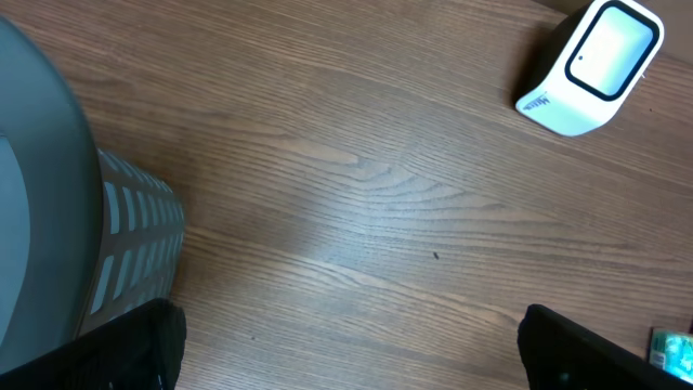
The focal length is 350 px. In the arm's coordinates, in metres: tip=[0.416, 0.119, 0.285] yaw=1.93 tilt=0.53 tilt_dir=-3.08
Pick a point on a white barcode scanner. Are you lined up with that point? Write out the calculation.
White barcode scanner: at (604, 42)
Going straight down, the gripper lands at: (301, 239)
Offset right in the image ~ 0.301 m
Offset up in the image ~ 0.205 m
Image right, in the arm's axes = (cos(yaw), sin(yaw)) = (cos(1.93), sin(1.93)) = (-0.352, 0.936)
Image up, in the arm's axes = (-sin(yaw), cos(yaw)) = (-0.936, -0.352)
Move = offset right * image right + offset up * image up = 0.301 * (-0.352, 0.936) + 0.205 * (-0.936, -0.352) = (-0.298, 0.210) m
Goal = tip + move = (0.416, 0.119) + (-0.298, 0.210) = (0.118, 0.329) m
Distance to move = sqrt((-0.298)**2 + 0.210**2) = 0.365 m
Lined up (within 0.02 m)? 0.365 >= 0.02, so no
